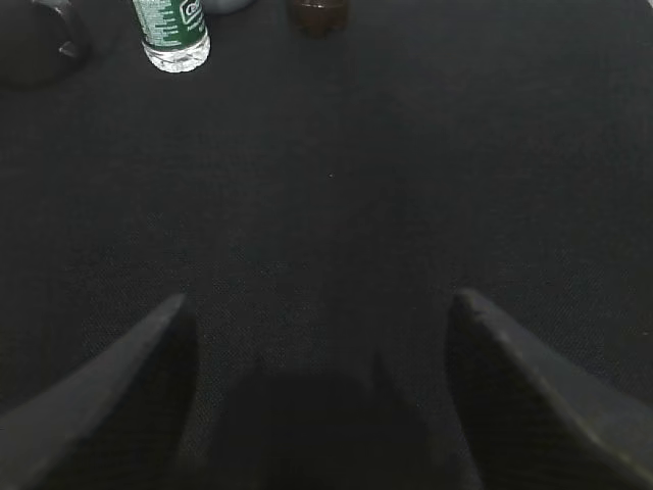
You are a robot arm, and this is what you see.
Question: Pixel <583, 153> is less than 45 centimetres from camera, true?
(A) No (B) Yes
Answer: B

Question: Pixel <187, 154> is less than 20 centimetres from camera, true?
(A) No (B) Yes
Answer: A

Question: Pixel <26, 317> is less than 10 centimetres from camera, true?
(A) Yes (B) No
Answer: B

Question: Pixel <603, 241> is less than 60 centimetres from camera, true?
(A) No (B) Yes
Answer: B

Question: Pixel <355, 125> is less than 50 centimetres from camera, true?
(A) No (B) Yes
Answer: B

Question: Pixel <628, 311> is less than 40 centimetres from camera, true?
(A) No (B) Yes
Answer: B

